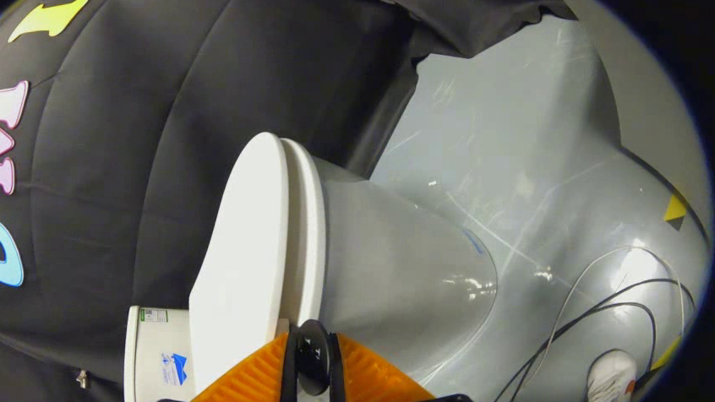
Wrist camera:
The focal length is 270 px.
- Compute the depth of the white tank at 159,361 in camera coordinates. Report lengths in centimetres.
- Approx. 33 cm
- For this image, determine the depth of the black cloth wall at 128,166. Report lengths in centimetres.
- Approx. 51 cm
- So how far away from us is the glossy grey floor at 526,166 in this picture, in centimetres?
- Approx. 57 cm
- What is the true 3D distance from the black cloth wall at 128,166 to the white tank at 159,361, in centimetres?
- Approx. 55 cm
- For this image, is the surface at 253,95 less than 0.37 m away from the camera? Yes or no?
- No
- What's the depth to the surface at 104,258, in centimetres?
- Approx. 51 cm
